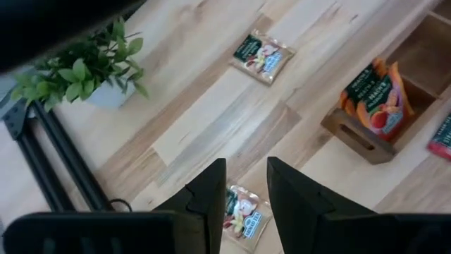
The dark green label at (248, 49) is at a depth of 13.4 inches.
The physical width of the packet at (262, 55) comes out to 2.9 inches.
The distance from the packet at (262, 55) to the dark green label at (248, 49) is 1.0 inches.
